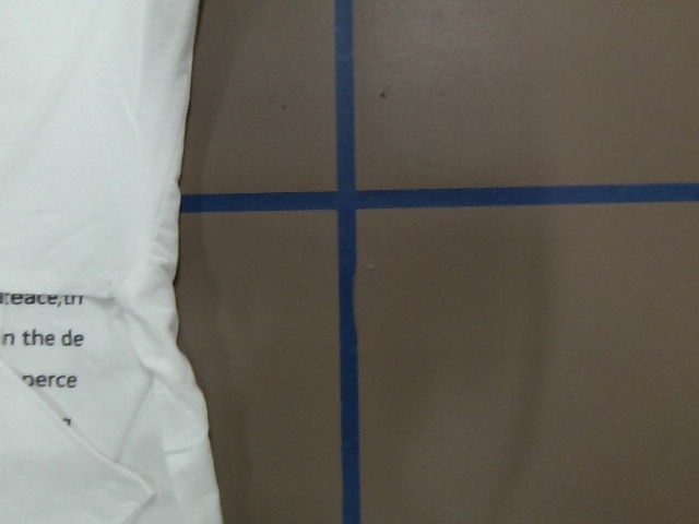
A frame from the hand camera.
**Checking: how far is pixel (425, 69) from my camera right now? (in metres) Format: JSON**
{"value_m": 0.273}

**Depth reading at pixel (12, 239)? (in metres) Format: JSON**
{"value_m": 0.276}

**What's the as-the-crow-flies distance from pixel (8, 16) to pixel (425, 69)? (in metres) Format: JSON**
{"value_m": 0.236}

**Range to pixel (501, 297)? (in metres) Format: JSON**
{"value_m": 0.268}

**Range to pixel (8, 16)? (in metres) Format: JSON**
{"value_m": 0.282}

